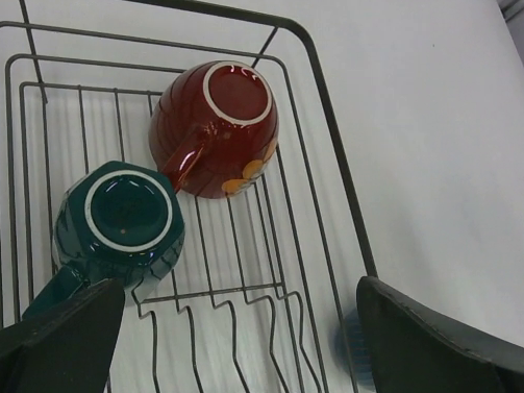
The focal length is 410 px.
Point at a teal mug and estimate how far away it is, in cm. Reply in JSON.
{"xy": [120, 222], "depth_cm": 21.8}
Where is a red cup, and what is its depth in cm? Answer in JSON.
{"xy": [215, 120], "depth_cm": 29.7}
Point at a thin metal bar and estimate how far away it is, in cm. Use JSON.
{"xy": [32, 42], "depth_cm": 35.4}
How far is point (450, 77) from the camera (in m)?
0.589
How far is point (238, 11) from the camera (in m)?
0.321
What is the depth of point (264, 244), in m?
0.400
